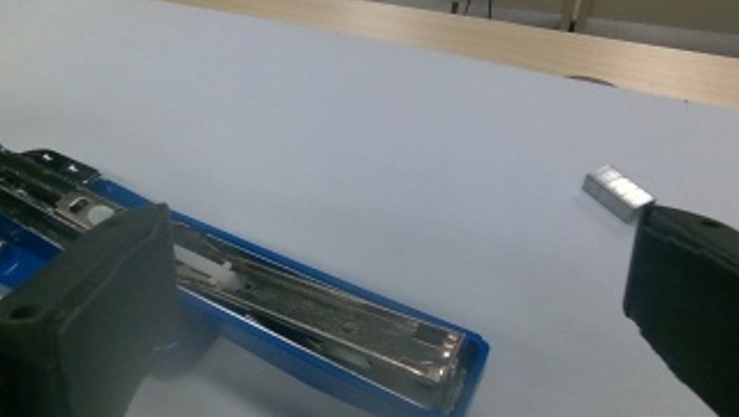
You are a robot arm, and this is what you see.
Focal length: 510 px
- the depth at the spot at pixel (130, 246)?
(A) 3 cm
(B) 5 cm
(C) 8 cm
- C
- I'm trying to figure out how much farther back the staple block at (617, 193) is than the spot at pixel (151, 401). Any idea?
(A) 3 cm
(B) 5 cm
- B
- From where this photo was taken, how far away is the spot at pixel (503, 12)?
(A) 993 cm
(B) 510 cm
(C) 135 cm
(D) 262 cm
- C
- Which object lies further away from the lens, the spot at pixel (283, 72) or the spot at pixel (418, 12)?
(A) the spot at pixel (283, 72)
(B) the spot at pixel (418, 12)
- B
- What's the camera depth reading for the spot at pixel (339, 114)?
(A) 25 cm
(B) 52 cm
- A
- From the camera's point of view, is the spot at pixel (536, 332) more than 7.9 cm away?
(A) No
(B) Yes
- B
